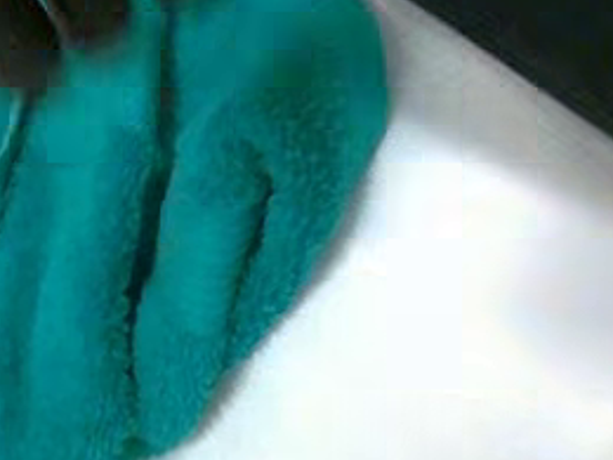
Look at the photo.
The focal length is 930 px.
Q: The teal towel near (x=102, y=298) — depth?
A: 0.248 m.
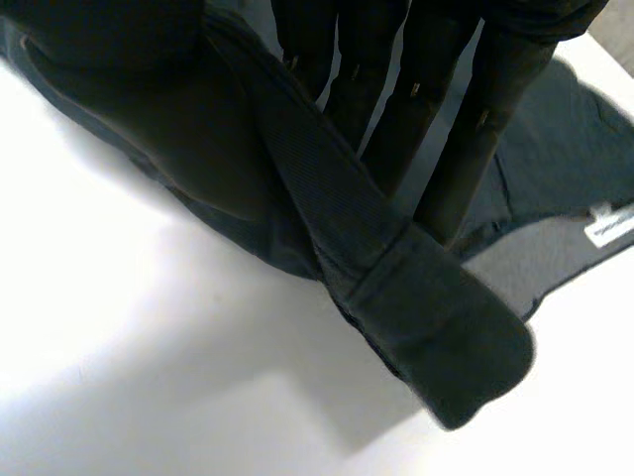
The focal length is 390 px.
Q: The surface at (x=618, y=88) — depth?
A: 0.546 m.
